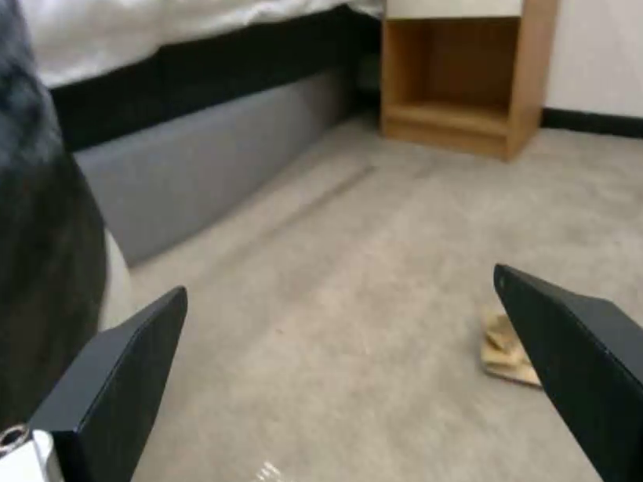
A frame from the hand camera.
The spot at (585, 260) is less than 1 metre from camera, true? (yes/no) Yes.
Tell me how far into the scene the spot at (41, 365) sits, measured from the camera. 0.215 metres.
If I'm looking through this camera, how far away is the spot at (49, 289)? 0.218 metres.
In this image, is the spot at (437, 95) over 3.3 metres away from the camera? (yes/no) No.
the depth at the spot at (535, 414)? 0.447 metres.
